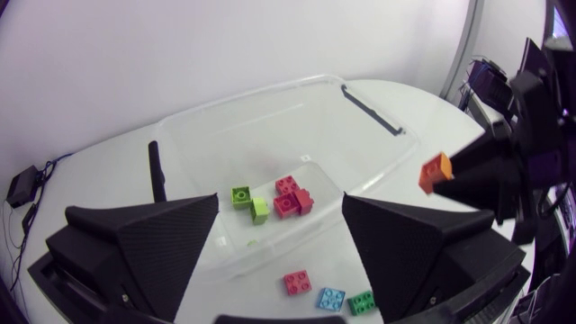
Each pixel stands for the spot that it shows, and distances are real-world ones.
Point (387, 78) is how far from point (444, 73)? 656 millimeters
I want the depth gap: how far behind the orange brick at pixel (436, 173) is point (296, 14)? 320 millimeters
What's the depth of point (376, 19) in this frame? 550 millimeters
Which is farther from the spot the photo was taken from, point (355, 230) or point (387, 78)? Point (387, 78)
I need the actual distance from the orange brick at pixel (436, 173) to point (296, 14), not the on-screen one. 504 millimeters
how far apart point (355, 230) and point (286, 233) 60 millimeters
